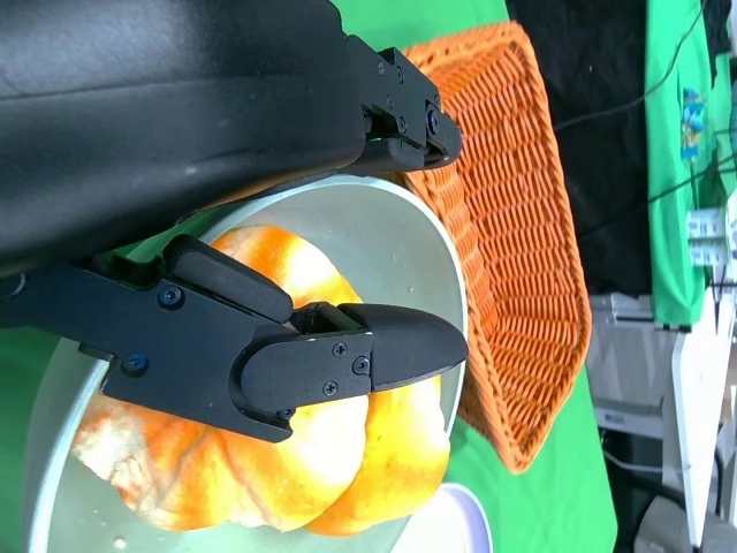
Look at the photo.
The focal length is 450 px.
the spot at pixel (306,156) z-depth (inches) = 3
foreground pick, the spot at pixel (230,323) vs the spot at pixel (133,74) = spot at pixel (133,74)
the spot at pixel (563,101) depth value (inches) = 30
distant one of the spot at pixel (458,182), the spot at pixel (271,384) = spot at pixel (458,182)
